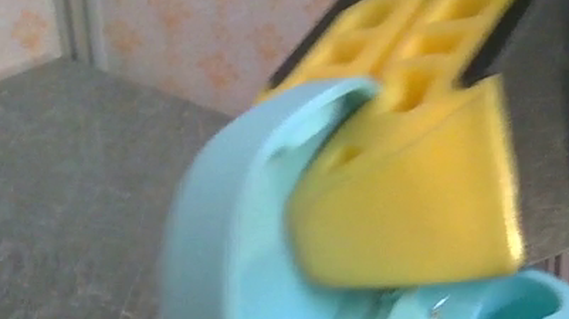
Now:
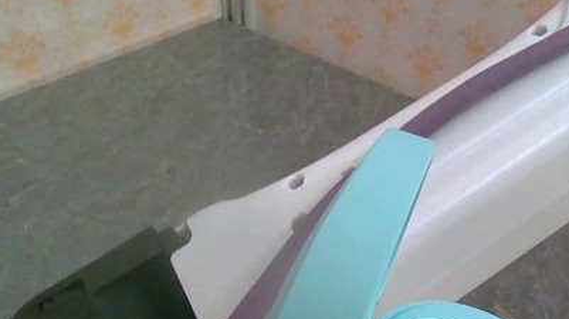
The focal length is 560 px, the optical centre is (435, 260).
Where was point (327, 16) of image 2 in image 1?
[194, 54]
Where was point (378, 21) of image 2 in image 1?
[255, 60]
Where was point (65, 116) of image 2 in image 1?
out of view
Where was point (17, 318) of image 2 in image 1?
moved
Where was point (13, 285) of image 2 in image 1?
out of view
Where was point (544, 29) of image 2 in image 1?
moved
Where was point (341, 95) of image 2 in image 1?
hidden
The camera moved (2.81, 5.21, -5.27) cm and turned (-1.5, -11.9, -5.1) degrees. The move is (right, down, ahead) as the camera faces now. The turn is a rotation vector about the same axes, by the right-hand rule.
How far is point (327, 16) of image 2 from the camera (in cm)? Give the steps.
Match in image 1: (194, 54)
Lens distortion: small
Without the rotation = (194, 54) rotated by (1.5, 11.9, 5.1) degrees = (339, 36)
Disparity in y = 36 − 16 = 20 px
Pixels from centre = 36 − 260 = -224 px
Depth = (focal length × move down − pixels from centre × move ahead) / disparity = (560 × 5.21 − (-224) × (-5.27)) / 20 = (2917.6 − 1180.48) / 20 = 1737.12 / 20 = 86.9 cm
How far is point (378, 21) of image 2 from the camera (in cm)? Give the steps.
Match in image 1: (255, 60)
Lens distortion: small
Without the rotation = (255, 60) rotated by (1.5, 11.9, 5.1) degrees = (394, 42)
Disparity in y = 42 − 21 = 21 px
Pixels from centre = 42 − 260 = -218 px
Depth = (focal length × move down − pixels from centre × move ahead) / disparity = (560 × 5.21 − (-218) × (-5.27)) / 21 = (2917.6 − 1148.86) / 21 = 1768.74 / 21 = 84.2 cm
